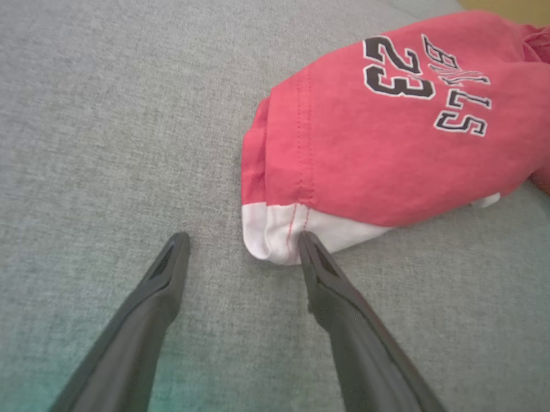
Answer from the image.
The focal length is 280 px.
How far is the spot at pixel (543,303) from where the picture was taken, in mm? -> The z-distance from the camera to the spot at pixel (543,303) is 150 millimeters.
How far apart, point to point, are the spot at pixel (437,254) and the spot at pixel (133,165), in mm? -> A straight line from the spot at pixel (437,254) to the spot at pixel (133,165) would be 136 millimeters long.
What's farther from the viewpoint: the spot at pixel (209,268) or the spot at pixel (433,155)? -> Of the pair the spot at pixel (209,268) and the spot at pixel (433,155), the one farther out is the spot at pixel (433,155).
